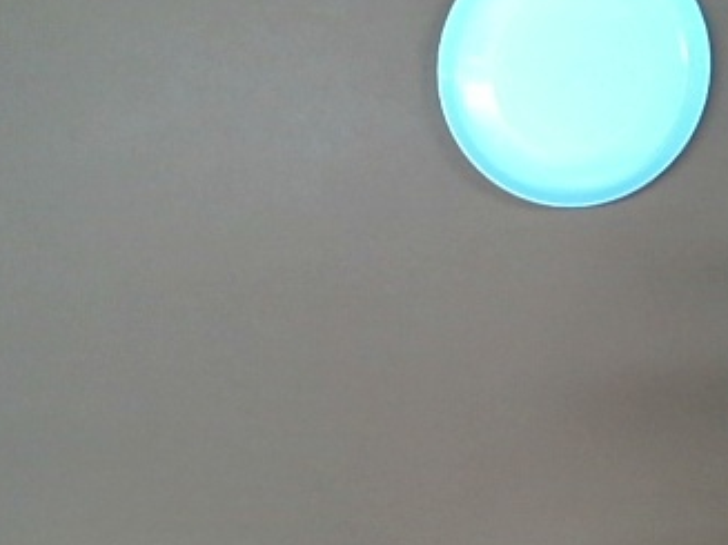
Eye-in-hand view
How far is the spot at pixel [640, 261] from where the picture was taken in cm? Number only.
60.0

Between the spot at pixel [101, 30] and the spot at pixel [50, 41], how far is it in cm? Number only.
4.1

Let me know the depth of the spot at pixel [486, 254]. Use cm. Number only.
62.5

Is the camera more than 40 centimetres away from the spot at pixel [94, 228]? True or false?
true

What distance separates the spot at pixel [101, 30] from the camera in cm? Number only.
67.1

